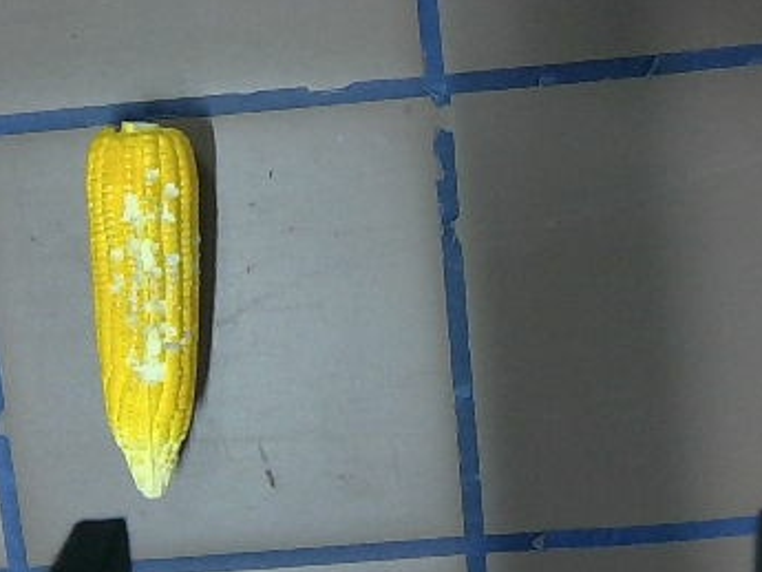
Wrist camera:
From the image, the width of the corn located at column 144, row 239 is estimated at 5 centimeters.
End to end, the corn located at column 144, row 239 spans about 18 centimeters.
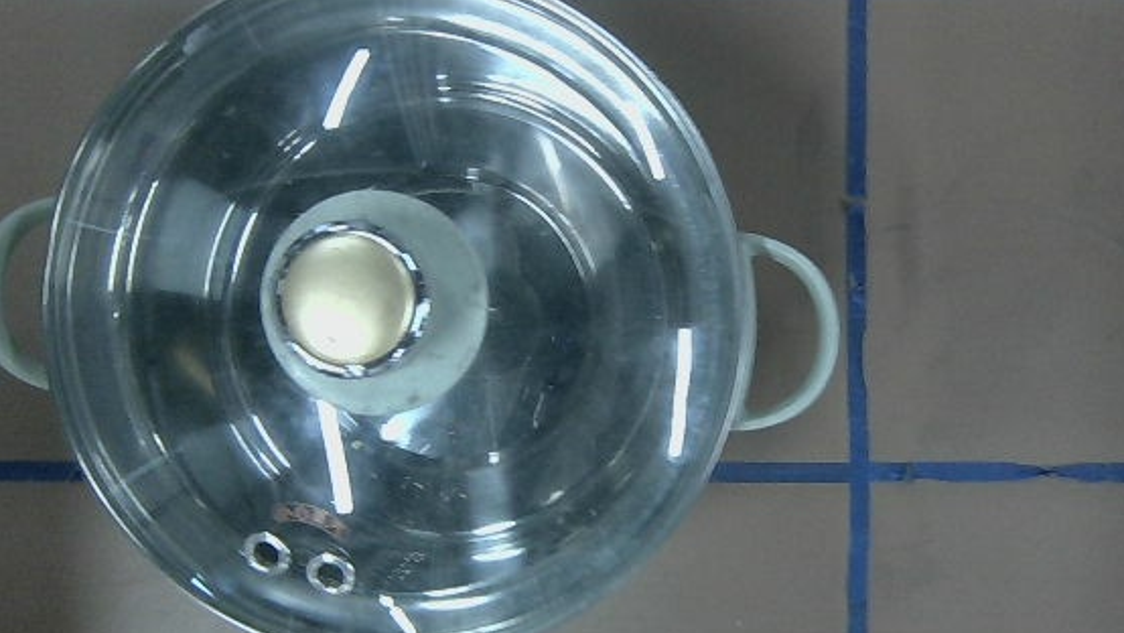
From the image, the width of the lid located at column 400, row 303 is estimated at 24 centimeters.
